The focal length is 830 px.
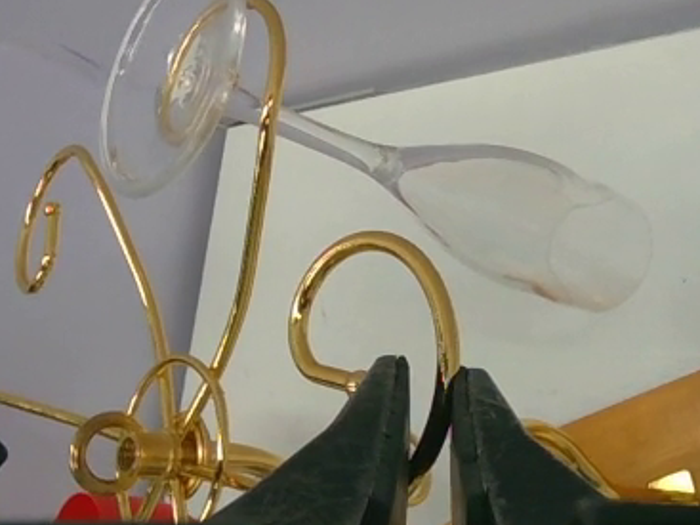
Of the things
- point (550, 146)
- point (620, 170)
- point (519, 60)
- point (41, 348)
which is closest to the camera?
point (620, 170)

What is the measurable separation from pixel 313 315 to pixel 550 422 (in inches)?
10.05

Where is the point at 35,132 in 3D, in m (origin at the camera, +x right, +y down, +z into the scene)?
(-0.271, -0.113, 0.760)

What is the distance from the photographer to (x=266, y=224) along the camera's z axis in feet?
2.57

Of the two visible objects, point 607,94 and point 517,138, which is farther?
point 517,138

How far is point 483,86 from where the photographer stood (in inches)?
24.39

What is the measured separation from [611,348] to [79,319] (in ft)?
1.63

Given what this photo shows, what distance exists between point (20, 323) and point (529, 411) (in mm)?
458

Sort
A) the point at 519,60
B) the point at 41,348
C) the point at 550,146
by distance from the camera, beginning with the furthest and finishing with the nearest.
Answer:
the point at 41,348
the point at 519,60
the point at 550,146

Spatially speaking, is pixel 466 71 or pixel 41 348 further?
pixel 41 348

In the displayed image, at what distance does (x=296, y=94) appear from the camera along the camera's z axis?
769mm

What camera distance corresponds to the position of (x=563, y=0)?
0.53m

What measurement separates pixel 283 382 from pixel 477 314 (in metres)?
0.21

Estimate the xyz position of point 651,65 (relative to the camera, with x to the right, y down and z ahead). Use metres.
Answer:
(0.194, -0.126, 0.514)

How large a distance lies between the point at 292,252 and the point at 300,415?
0.14 meters

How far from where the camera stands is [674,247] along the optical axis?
0.47 meters

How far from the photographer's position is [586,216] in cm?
50.5

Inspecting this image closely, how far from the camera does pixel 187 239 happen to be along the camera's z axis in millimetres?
860

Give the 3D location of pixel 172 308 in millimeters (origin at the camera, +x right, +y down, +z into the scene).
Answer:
(-172, 46, 847)

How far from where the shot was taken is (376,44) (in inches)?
25.29

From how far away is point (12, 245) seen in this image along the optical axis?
74.5cm

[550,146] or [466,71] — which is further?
[466,71]

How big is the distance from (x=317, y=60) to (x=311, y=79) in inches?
1.75
